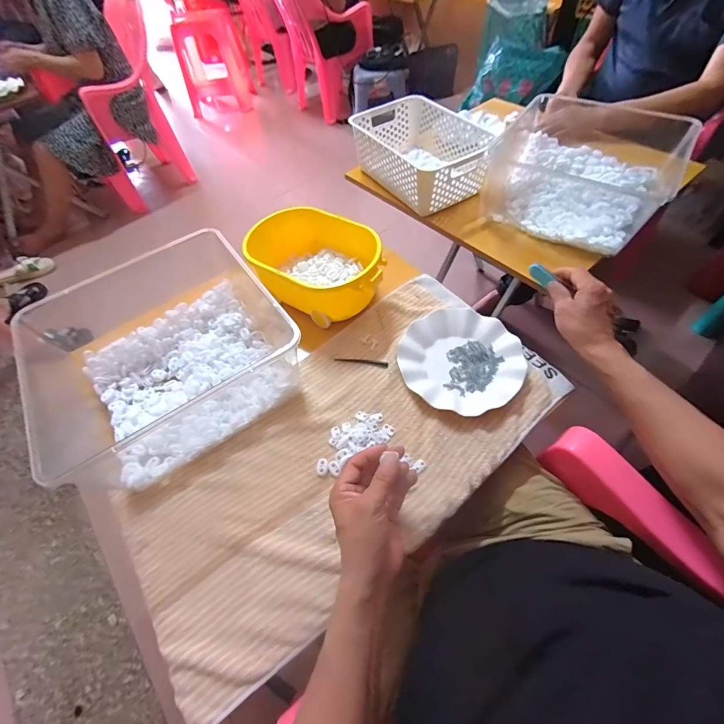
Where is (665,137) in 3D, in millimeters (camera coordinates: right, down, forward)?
(689, -510, 808)

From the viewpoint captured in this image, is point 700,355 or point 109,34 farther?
point 109,34

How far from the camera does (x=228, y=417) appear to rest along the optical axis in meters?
0.511

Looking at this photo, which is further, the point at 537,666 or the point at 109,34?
the point at 109,34

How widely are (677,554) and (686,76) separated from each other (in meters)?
1.197

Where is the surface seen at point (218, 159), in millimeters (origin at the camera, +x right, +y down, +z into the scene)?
(-862, -1218, 2135)

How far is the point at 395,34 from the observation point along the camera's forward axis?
6.516 ft

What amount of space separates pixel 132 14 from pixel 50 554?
7.071 ft

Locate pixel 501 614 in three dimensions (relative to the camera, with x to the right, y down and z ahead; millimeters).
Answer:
(134, 244, 343)

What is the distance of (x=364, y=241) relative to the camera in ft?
2.054

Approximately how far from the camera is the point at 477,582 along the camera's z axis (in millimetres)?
396

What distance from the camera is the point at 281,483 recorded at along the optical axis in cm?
46.9

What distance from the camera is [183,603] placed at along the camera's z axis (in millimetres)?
398

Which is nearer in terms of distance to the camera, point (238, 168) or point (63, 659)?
point (63, 659)

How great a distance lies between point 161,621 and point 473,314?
0.577 meters

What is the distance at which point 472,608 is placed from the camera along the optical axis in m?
0.363

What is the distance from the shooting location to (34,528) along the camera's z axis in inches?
37.97

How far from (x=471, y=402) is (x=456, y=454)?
0.076 metres

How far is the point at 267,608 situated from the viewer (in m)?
0.392

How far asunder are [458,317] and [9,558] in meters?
1.290

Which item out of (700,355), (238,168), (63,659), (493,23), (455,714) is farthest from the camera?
(238,168)

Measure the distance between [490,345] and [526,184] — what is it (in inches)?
17.39

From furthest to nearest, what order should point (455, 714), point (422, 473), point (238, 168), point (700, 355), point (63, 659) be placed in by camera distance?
point (238, 168) > point (700, 355) > point (63, 659) > point (422, 473) > point (455, 714)
